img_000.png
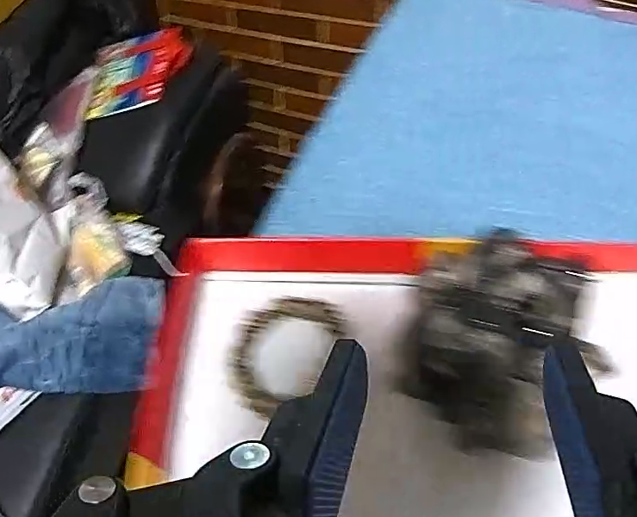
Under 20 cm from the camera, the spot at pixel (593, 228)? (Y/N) N
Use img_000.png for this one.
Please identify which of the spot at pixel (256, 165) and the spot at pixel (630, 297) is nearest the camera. The spot at pixel (630, 297)
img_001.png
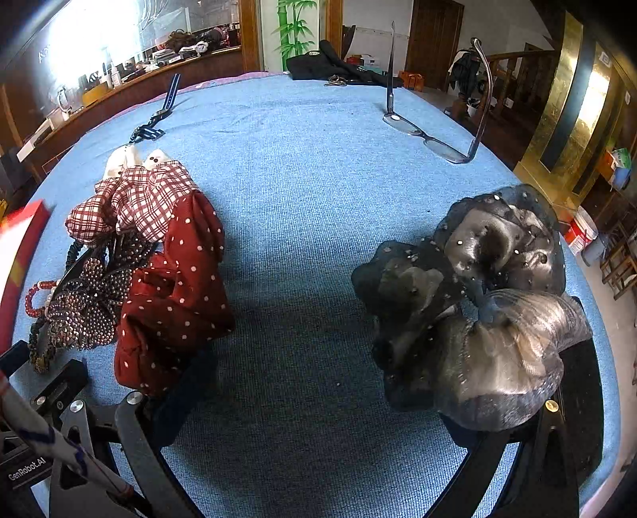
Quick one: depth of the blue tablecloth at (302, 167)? 19.6 cm
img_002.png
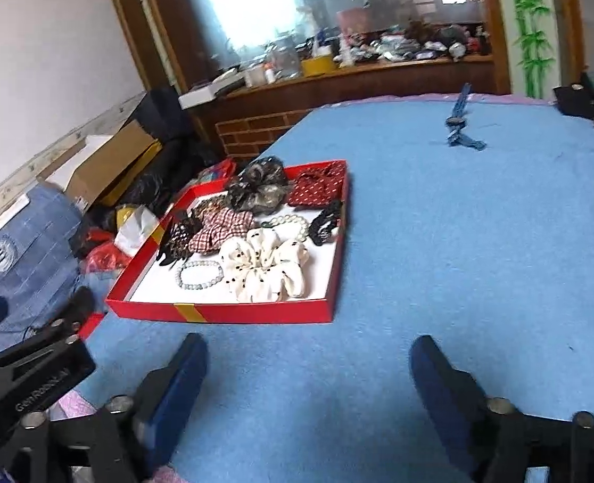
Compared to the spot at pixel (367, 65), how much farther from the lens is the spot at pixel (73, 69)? 31.2 cm
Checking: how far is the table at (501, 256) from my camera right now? 26.5 cm
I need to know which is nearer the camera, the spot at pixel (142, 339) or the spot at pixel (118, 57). The spot at pixel (142, 339)
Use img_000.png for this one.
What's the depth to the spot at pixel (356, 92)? 40.8 cm
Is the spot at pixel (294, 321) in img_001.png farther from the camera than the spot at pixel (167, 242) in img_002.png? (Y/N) N
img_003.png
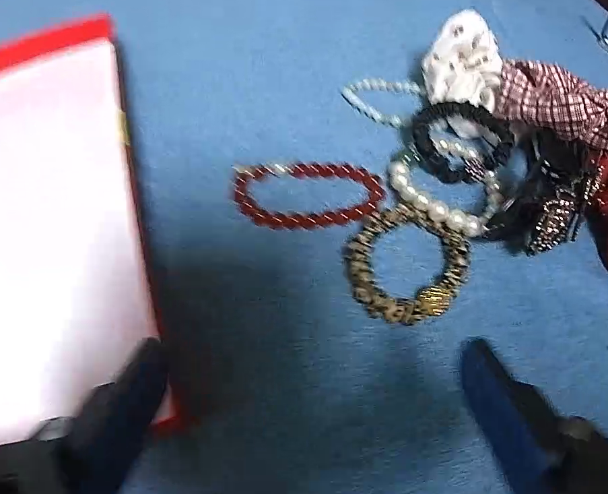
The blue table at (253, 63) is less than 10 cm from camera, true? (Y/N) N
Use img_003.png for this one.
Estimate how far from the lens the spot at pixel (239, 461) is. 13.9 cm
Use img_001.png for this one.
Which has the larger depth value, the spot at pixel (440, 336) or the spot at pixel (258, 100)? The spot at pixel (258, 100)
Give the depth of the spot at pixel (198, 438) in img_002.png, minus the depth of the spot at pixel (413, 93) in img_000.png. -19.2 cm
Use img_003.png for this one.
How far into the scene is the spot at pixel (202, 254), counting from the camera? 18.3 cm
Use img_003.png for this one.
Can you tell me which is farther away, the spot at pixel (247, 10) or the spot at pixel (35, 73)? The spot at pixel (247, 10)
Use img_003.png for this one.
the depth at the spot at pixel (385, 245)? 19.2 cm
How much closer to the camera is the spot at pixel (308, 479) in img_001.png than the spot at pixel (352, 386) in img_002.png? 13.4 cm
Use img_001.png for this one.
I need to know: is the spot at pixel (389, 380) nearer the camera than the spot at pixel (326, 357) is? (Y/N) Y
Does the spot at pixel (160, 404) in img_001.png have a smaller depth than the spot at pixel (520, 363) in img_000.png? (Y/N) Y
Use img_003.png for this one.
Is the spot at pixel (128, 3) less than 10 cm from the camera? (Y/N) N
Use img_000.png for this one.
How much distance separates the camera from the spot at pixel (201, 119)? 87.8 cm
